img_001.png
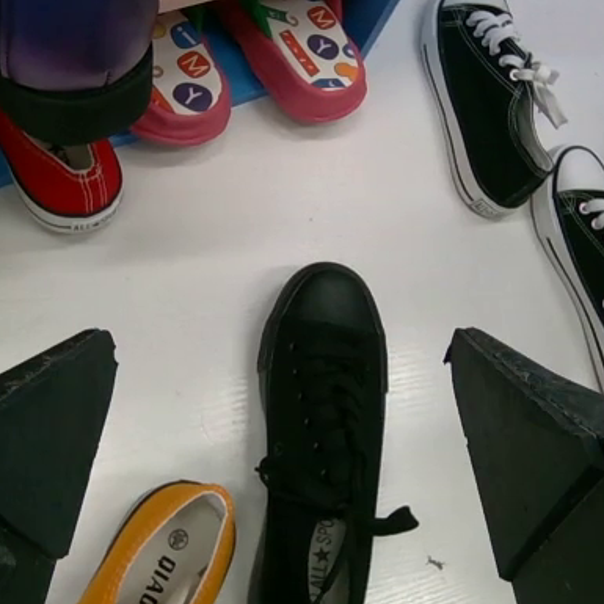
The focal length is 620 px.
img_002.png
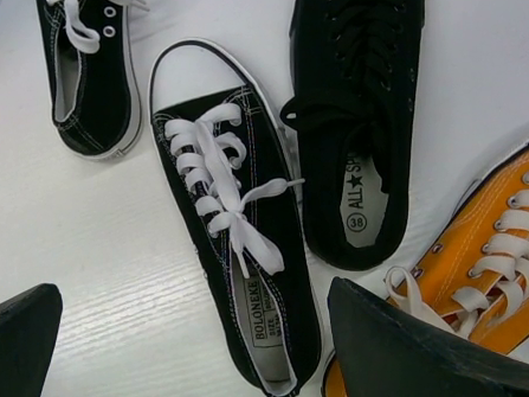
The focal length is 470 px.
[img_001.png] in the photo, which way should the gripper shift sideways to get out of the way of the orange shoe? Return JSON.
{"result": "right"}
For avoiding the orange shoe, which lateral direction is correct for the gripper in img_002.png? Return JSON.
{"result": "left"}
